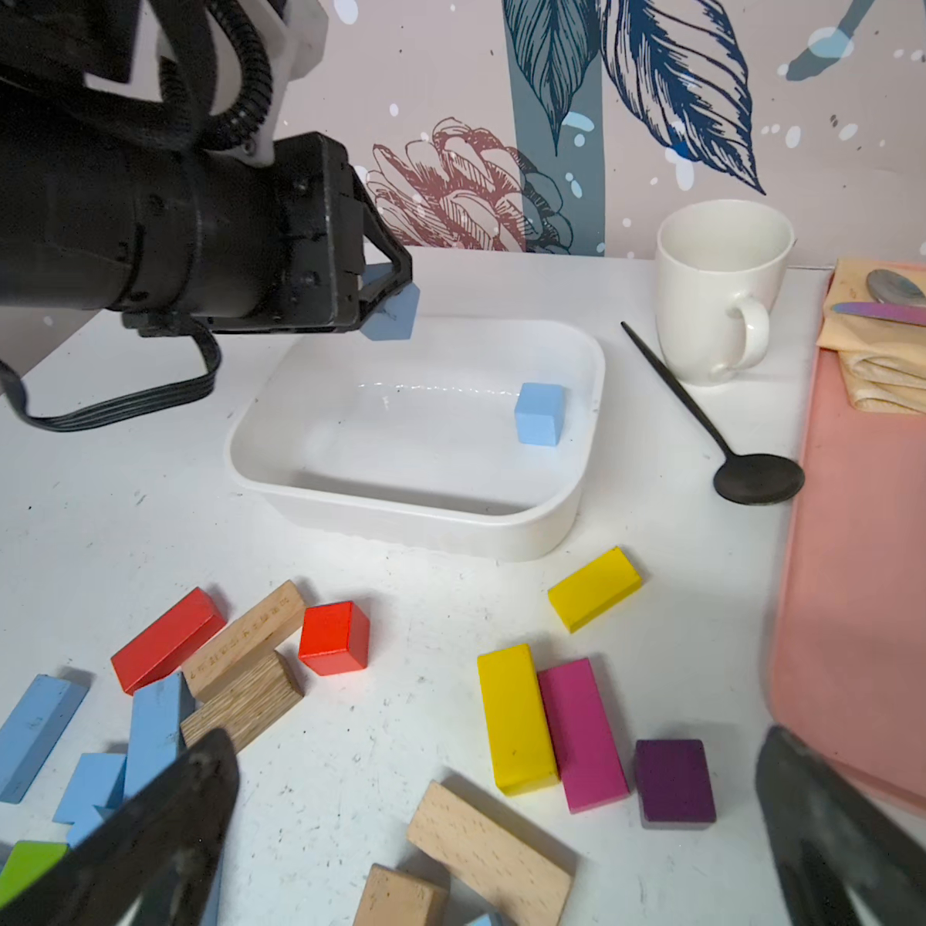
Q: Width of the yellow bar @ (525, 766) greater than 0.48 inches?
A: Yep.
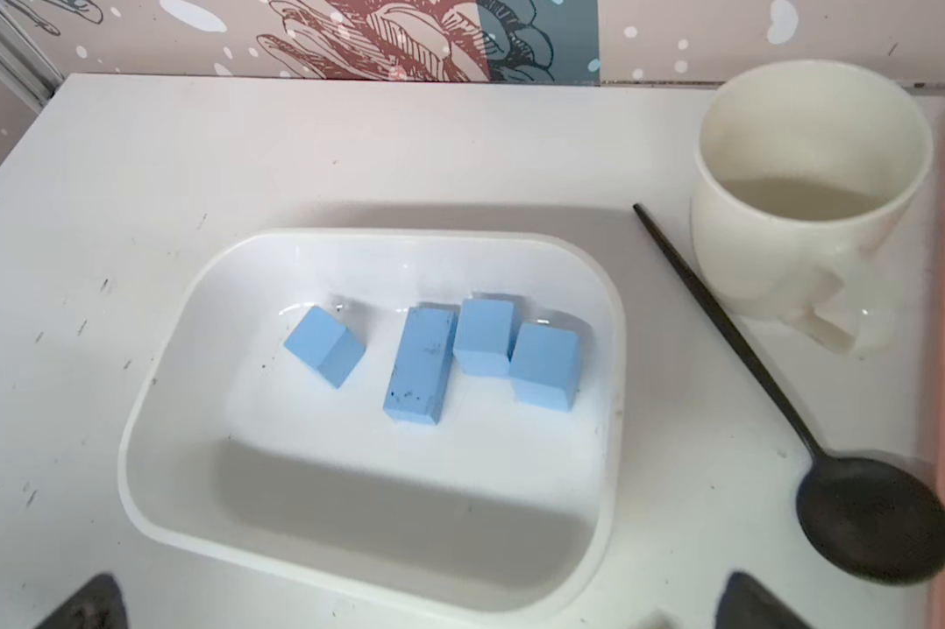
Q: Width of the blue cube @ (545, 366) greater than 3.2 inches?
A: Nope.
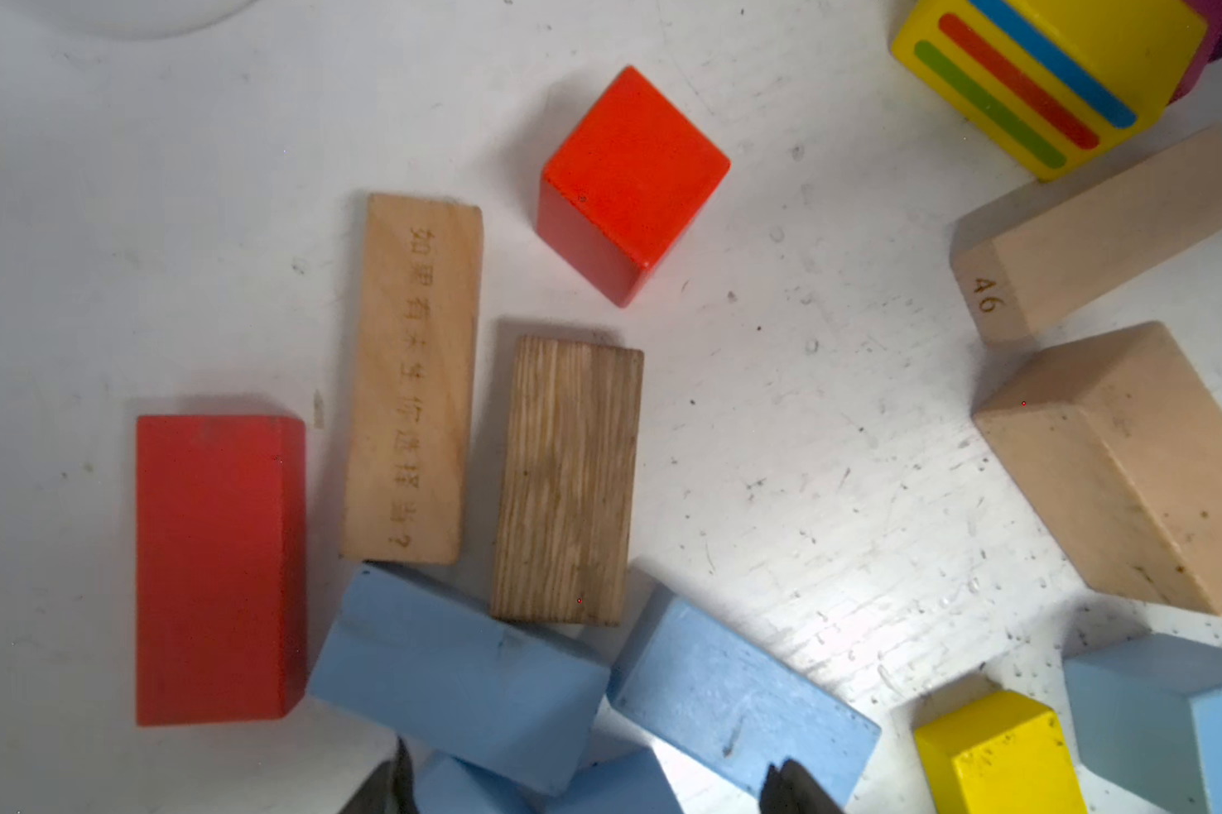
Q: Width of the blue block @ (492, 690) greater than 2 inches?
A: Nope.
